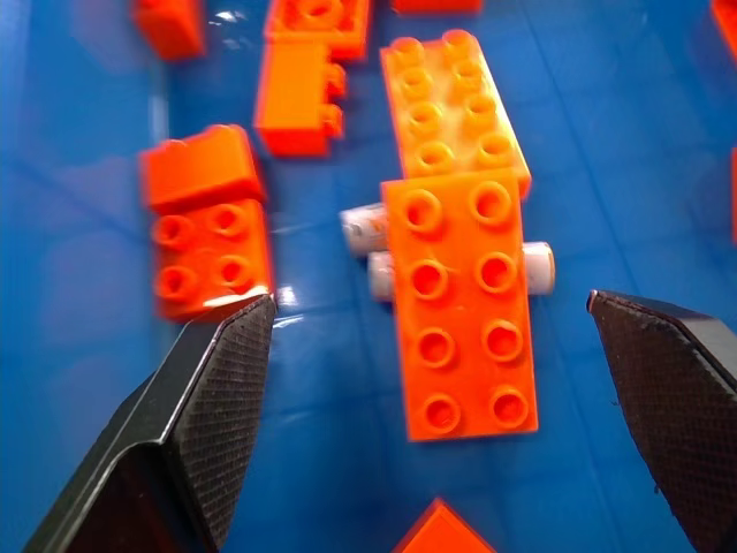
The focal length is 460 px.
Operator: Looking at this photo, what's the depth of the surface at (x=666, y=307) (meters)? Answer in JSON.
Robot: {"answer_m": 0.079}
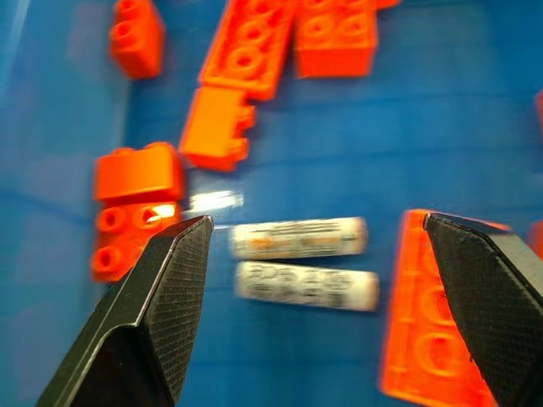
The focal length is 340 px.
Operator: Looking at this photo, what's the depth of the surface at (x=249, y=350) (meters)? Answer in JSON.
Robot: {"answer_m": 0.127}
